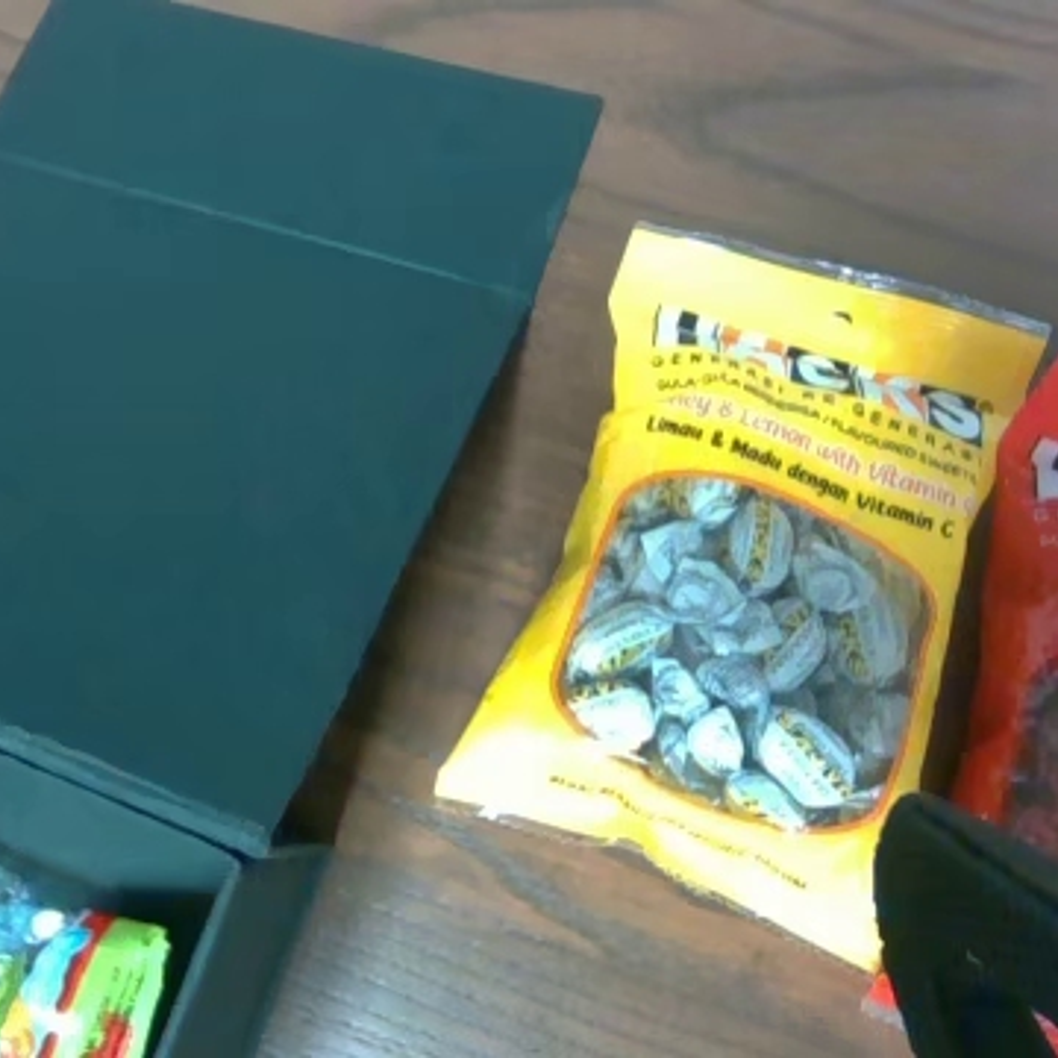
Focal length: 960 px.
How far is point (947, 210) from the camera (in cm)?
28.6
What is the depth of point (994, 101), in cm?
29.6
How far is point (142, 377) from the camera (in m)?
0.256
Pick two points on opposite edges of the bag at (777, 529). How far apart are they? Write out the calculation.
Actual size: about 16.7 cm
Endpoints: (659, 863), (869, 274)
Size in pixels = sqrt((869 - 659)^2 + (863 - 274)^2) = 625 px
